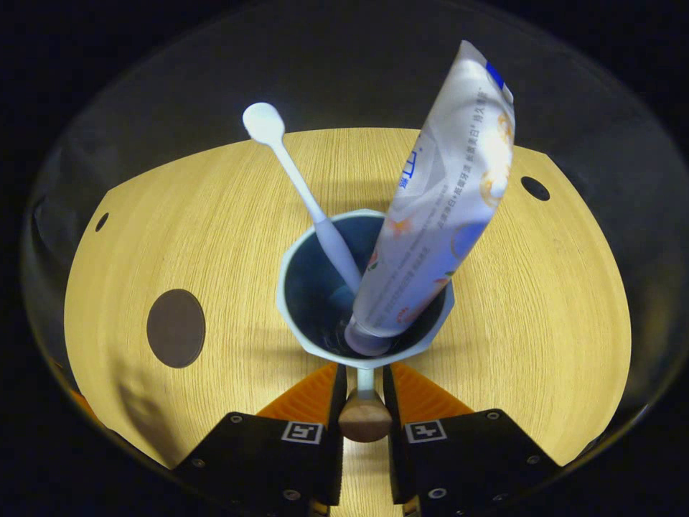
Input: Which one's nearer, the coaster at pixel <176, 328> or the brown knob at pixel <365, 421>?
Output: brown knob
Input: How far away does the wooden desk at pixel <545, 302> sit from the point where this was shot? Give it in millimeters. Digits only.
Output: 176
Input: How far off is the brown knob at pixel <365, 421> from the coaster at pixel <176, 328>? Give it in millimeters. Digits only.
Output: 224
Input: what is distance of the spot at <458, 291> to the camera
Give it in millimeters. Digits only.
Output: 194
Input: Which one is closer up, the spot at <245, 181> or the spot at <470, 291>?
Output: spot at <470, 291>
Input: Who's closer to the camera, the spot at <487, 290> or the spot at <374, 115>?
Output: spot at <487, 290>
Input: Please tell me the depth of the spot at <484, 277> as seen from the camera. Give it in millimeters. Digits only.
Output: 198
Input: Is the gap between the camera and the spot at <367, 107> smaller than 200 mm? Reply YES or NO.
Output: NO
